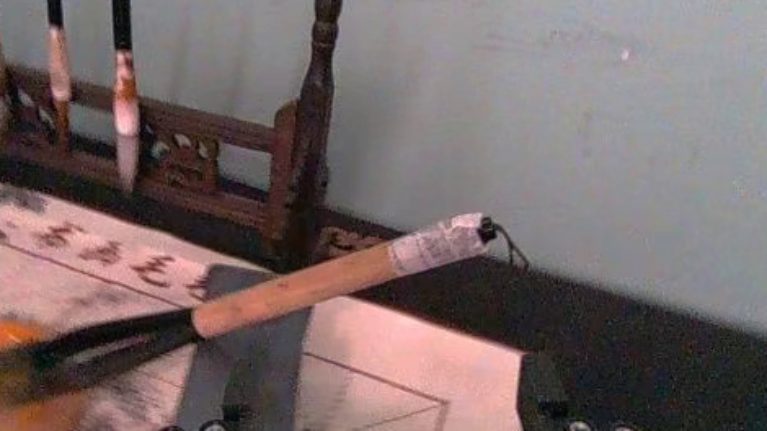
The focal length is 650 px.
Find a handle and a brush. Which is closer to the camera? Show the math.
Handle: at (452, 239), depth ≈ 21.5 cm
Brush: at (79, 359), depth ≈ 25.7 cm
Comparison: 21.5 < 25.7
Closer to the camera: handle
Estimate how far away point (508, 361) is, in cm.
35.3
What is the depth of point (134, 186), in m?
0.357
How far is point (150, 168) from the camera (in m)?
0.361
